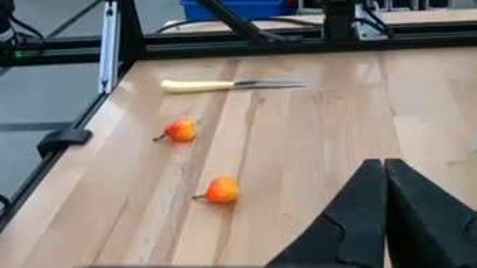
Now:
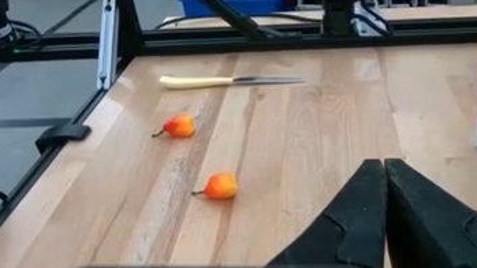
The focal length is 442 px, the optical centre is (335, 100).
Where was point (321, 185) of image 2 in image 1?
[322, 189]
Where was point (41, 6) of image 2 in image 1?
[44, 9]
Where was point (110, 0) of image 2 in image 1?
[111, 5]
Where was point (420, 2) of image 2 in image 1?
[421, 5]
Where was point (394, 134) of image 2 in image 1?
[395, 138]
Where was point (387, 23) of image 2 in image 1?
[387, 27]
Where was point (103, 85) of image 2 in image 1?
[104, 89]
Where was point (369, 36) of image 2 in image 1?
[370, 40]
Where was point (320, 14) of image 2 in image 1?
[321, 18]
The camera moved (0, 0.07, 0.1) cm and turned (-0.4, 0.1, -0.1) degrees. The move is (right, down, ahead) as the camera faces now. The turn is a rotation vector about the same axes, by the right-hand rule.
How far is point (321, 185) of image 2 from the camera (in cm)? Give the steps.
In image 1: (322, 189)
Lens distortion: small
Without the rotation = (322, 189) rotated by (0.4, -0.1, 0.1) degrees = (321, 186)
Disparity in y = 186 − 185 = 1 px, too small to triangulate
Depth by eye ≈ 47.7 cm
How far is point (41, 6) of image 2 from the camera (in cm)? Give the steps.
In image 1: (44, 9)
Lens distortion: small
Without the rotation = (44, 9) rotated by (0.4, -0.1, 0.1) degrees = (43, 5)
Disparity in x = 43 − 41 = 2 px, too small to triangulate
Depth by eye ≈ 308.8 cm
